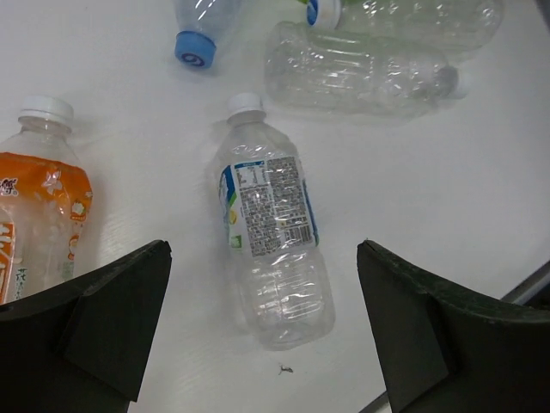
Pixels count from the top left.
Input: If I tell you to grab whichever is farther right in the image, which do you take, the orange bottle near (39, 215) or the labelled bottle near (275, 249)?
Output: the labelled bottle
Input: Which edge should a side-to-side scan start from, right or left, if the orange bottle near (39, 215) is meant to come ahead of the labelled bottle near (275, 249)?
Output: left
